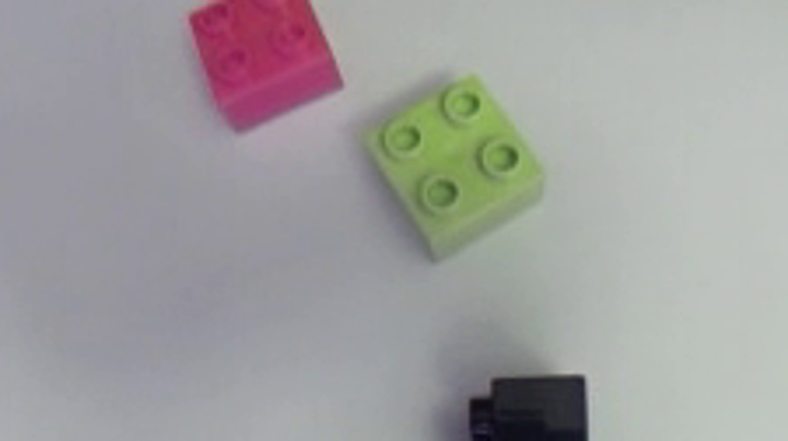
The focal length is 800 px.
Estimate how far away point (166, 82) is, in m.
0.206
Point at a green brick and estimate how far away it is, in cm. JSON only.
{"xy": [457, 162], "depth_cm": 18.0}
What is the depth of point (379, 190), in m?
0.199
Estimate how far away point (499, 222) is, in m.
0.194
